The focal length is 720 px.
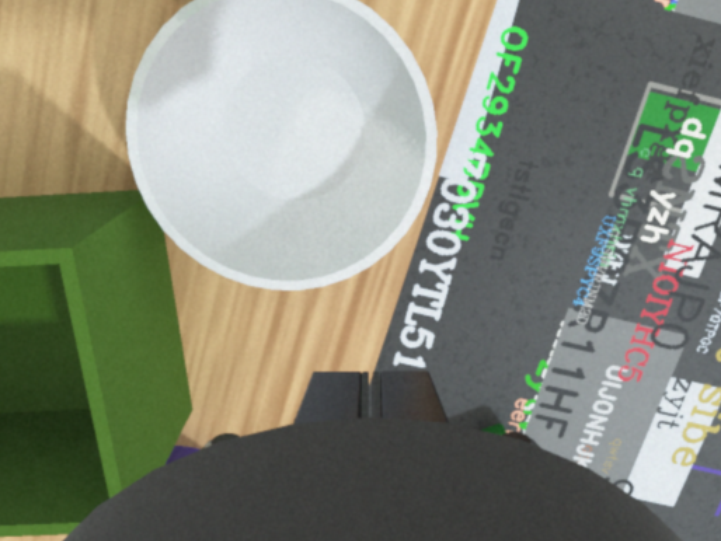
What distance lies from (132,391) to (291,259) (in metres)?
0.06

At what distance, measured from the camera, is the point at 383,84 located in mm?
226

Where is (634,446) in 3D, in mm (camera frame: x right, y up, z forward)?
(107, -68, 278)

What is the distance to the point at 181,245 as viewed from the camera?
0.729ft

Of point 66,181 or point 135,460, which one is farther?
point 66,181

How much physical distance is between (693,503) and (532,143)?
0.529 ft

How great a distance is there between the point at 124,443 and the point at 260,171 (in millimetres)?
97

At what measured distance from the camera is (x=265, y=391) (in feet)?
0.90

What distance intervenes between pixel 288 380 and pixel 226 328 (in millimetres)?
30

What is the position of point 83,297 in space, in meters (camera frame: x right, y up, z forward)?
(-0.072, -0.007, 0.189)

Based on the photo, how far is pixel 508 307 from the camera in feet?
0.86

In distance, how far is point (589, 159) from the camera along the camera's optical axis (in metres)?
0.24

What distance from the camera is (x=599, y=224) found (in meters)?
0.25

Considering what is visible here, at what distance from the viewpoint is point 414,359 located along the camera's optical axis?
0.885 feet

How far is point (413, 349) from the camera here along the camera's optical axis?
0.27 metres
